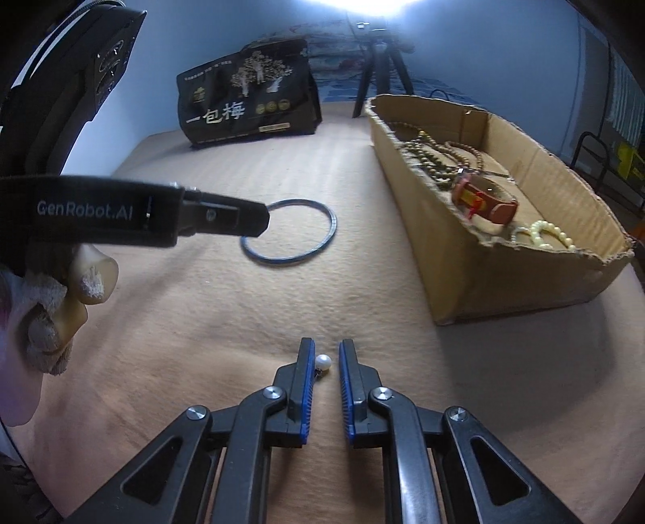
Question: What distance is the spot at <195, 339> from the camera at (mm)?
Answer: 132

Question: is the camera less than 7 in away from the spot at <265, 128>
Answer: No

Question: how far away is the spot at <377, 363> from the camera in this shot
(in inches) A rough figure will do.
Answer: 5

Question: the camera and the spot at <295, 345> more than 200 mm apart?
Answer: No

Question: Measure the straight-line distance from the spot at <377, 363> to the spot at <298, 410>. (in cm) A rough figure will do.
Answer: 6

